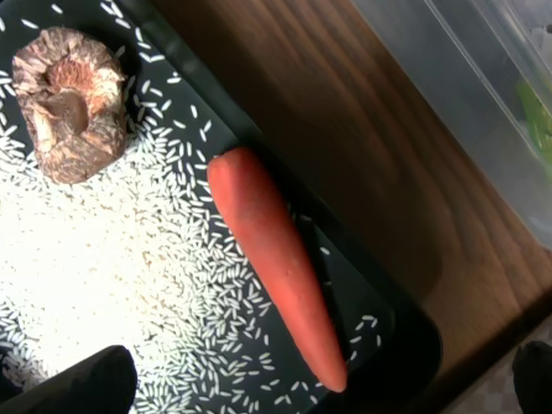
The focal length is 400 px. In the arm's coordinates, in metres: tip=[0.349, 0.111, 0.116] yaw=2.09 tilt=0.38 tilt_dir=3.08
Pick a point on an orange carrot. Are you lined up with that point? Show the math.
Orange carrot: pixel (246, 198)
Going straight down, the gripper lands at: (279, 264)
Gap right in the image ≈ -0.015 m
Gap up in the image ≈ 0.032 m
Image right, in the arm's axes = (cos(yaw), sin(yaw)) = (cos(2.09), sin(2.09)) = (-0.496, 0.868)
Image up, in the arm's axes = (-sin(yaw), cos(yaw)) = (-0.868, -0.496)
Move = gap right × image right + gap up × image up = -0.015 × (-0.496, 0.868) + 0.032 × (-0.868, -0.496) = (-0.020, -0.029) m
New position = tip + move = (0.349, 0.111) + (-0.020, -0.029) = (0.329, 0.082) m
Distance to move = √((-0.020)² + (-0.029)²) = 0.035 m
Lined up (within 0.02 m)? 0.035 ≥ 0.02, so no
